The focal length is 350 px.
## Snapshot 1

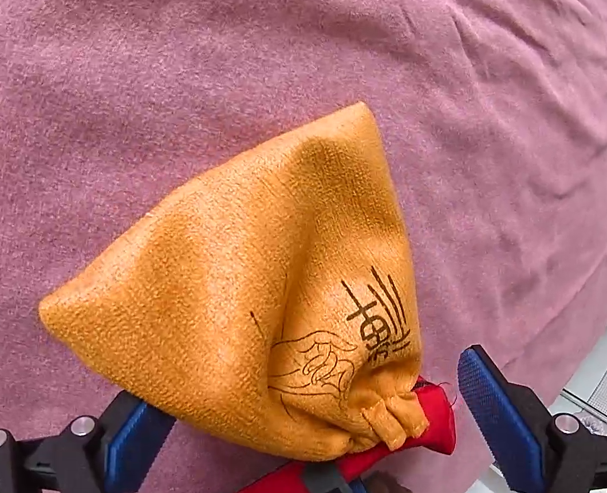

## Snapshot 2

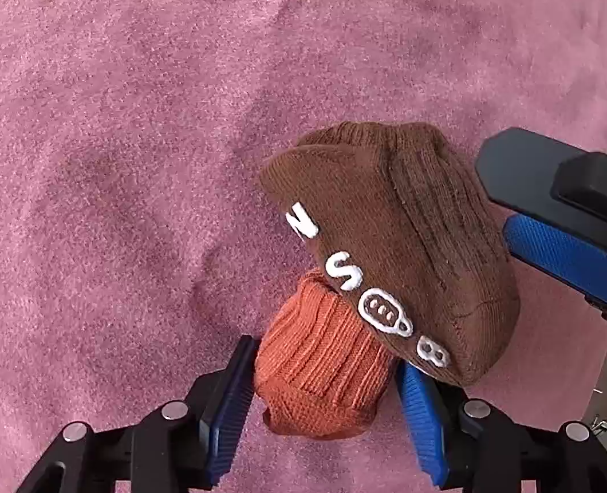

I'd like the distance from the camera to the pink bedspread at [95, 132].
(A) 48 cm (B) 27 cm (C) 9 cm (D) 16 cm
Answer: (C) 9 cm
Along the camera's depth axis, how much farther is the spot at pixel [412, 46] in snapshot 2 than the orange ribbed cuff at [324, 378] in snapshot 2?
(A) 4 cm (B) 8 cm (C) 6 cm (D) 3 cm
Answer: (D) 3 cm
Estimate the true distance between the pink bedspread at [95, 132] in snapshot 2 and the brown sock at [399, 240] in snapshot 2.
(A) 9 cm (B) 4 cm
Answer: (A) 9 cm
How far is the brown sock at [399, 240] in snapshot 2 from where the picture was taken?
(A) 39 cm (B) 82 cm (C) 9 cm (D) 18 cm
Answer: (C) 9 cm
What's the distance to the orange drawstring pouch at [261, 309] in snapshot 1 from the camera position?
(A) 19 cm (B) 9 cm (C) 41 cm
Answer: (B) 9 cm
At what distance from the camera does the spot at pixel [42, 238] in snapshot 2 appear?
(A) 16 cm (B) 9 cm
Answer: (B) 9 cm
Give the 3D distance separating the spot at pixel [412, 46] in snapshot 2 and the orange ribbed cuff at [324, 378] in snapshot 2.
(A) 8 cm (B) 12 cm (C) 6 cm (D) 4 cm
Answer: (B) 12 cm
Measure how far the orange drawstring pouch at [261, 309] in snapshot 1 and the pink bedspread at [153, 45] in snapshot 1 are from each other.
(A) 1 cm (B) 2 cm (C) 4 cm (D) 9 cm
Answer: (D) 9 cm
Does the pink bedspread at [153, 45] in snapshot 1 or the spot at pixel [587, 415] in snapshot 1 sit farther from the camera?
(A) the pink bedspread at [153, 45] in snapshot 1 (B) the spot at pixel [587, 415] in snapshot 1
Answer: (B) the spot at pixel [587, 415] in snapshot 1
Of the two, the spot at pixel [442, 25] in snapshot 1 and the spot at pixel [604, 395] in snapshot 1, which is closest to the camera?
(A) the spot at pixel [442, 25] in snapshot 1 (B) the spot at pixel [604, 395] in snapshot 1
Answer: (A) the spot at pixel [442, 25] in snapshot 1
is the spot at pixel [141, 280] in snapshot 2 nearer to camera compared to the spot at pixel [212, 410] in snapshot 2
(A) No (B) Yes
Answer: (A) No
